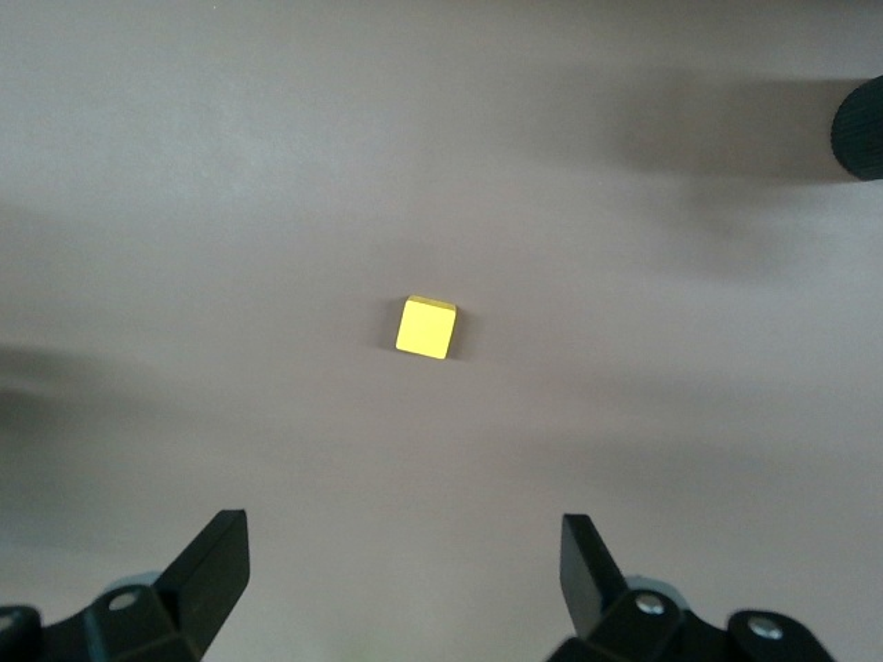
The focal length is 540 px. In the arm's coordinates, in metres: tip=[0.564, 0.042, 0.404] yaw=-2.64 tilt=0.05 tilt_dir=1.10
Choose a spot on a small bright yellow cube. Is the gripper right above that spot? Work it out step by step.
Small bright yellow cube: pixel (428, 317)
Spot straight below the gripper: (445, 340)
Error right in the image: about -0.017 m
Error up in the image: about 0.023 m
Image right, in the arm's axes = (cos(yaw), sin(yaw)) = (cos(-2.64), sin(-2.64)) = (-0.877, -0.481)
Image up, in the arm's axes = (-sin(yaw), cos(yaw)) = (0.481, -0.877)
Move = error right * image right + error up * image up = -0.017 * (-0.877, -0.481) + 0.023 * (0.481, -0.877) = (0.026, -0.012) m
New position = tip + move = (0.564, 0.042) + (0.026, -0.012) = (0.590, 0.030) m
Length of the move = sqrt(0.026^2 + (-0.012)^2) = 0.029 m
Lined up (within 0.02 m)? 0.029 >= 0.02, so no
